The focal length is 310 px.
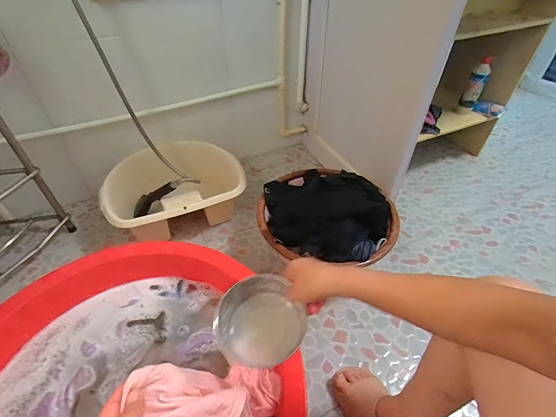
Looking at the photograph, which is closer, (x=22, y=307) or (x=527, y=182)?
(x=22, y=307)

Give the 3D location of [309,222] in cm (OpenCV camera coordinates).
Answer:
(7.9, 3.6, 77.2)

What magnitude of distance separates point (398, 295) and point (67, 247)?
1034 millimetres

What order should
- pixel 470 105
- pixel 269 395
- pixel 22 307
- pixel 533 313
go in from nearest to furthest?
pixel 533 313, pixel 269 395, pixel 22 307, pixel 470 105

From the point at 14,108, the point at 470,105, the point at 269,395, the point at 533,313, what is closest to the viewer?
the point at 533,313

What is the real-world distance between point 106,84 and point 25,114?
9.60 inches

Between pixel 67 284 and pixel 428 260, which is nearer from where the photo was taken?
pixel 67 284

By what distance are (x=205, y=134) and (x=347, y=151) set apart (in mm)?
552

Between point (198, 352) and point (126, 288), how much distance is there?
265mm

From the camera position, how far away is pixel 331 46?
1007 millimetres

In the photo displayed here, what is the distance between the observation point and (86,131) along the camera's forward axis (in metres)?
1.007

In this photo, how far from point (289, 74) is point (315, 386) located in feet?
3.326

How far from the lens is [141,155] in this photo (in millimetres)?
1017

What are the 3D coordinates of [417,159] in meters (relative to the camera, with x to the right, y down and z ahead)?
(0.608, -0.213, 1.343)

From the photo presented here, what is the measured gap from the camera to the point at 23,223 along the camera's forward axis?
103.2 cm

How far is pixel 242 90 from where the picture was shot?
1145mm

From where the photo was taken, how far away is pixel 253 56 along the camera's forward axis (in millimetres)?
1071

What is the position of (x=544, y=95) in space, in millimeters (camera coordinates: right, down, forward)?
(1717, -725, 1986)

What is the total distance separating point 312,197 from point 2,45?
896mm

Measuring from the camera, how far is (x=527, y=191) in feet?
4.151

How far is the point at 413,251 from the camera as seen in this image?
1.014 meters

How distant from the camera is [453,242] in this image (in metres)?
1.053
